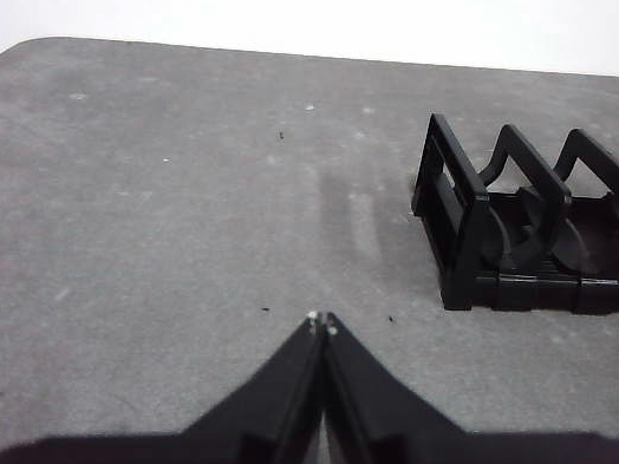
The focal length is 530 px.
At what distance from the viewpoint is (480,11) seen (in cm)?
73.3

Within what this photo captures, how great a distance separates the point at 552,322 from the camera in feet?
1.041

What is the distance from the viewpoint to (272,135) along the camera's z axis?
0.510 meters

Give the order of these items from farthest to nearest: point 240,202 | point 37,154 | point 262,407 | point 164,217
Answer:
point 37,154 > point 240,202 > point 164,217 > point 262,407

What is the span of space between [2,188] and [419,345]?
31.3 cm

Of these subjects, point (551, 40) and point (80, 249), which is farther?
point (551, 40)

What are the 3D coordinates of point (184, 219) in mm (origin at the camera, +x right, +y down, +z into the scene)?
(-87, -9, 378)

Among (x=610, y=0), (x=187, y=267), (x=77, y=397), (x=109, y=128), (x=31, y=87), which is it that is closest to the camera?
(x=77, y=397)

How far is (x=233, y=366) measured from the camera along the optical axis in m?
0.272

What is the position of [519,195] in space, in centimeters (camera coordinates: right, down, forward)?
(15.8, -2.8, 40.1)

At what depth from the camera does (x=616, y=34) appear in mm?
753

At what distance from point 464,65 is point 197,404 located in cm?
67.4

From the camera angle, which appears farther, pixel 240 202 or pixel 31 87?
pixel 31 87

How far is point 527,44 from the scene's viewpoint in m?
0.759

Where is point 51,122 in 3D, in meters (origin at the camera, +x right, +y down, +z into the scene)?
(-0.234, -0.100, 0.494)

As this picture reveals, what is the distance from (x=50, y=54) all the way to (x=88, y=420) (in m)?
0.558

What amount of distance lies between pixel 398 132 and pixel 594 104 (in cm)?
29.7

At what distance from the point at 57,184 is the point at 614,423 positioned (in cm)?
38.6

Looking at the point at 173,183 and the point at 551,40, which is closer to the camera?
the point at 173,183

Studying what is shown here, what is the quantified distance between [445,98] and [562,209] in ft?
1.250

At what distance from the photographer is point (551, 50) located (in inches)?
30.09

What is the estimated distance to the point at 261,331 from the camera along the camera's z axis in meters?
0.293

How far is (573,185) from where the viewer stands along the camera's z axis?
0.472m
